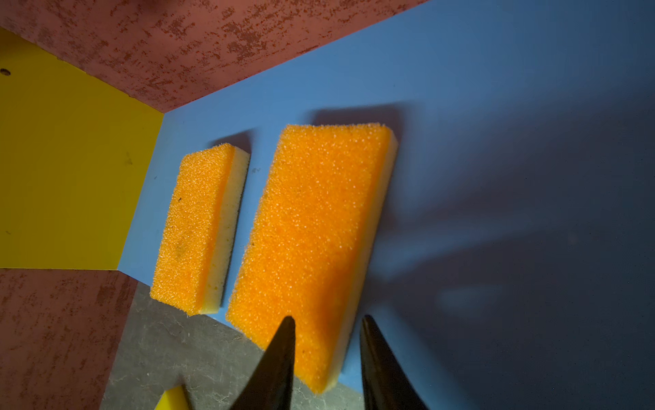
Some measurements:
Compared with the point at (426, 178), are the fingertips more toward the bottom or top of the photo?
Bottom.
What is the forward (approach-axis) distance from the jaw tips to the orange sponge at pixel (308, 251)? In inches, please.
About 1.2 in.
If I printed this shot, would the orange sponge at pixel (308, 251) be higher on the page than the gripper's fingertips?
Yes.
